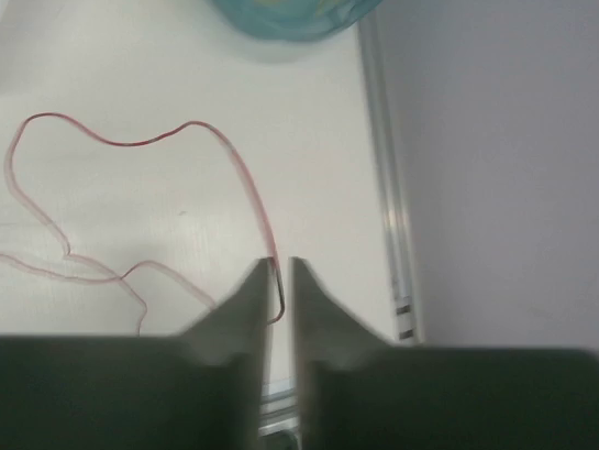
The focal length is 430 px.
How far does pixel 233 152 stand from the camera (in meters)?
0.428

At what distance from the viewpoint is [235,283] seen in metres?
0.422

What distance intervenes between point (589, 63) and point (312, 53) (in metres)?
0.256

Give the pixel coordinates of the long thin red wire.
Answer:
[131,143]

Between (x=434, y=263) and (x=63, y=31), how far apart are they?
0.459 metres

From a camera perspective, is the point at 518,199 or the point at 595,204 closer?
the point at 595,204

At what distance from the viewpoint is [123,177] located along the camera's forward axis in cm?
38.6

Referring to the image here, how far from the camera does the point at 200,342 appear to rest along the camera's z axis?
78mm

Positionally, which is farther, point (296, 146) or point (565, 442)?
point (296, 146)

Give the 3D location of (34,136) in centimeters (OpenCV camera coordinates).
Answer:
(-23.0, -7.6, 35.9)

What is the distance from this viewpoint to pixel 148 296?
0.389 meters

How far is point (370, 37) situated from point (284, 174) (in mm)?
216

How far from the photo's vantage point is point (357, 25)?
20.03 inches

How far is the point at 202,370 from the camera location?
42 mm

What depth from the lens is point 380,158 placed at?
1.643 ft

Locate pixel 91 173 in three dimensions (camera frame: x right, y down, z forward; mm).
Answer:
(-187, -46, 375)

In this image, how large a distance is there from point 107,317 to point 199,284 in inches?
3.40

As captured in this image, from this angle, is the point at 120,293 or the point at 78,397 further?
the point at 120,293
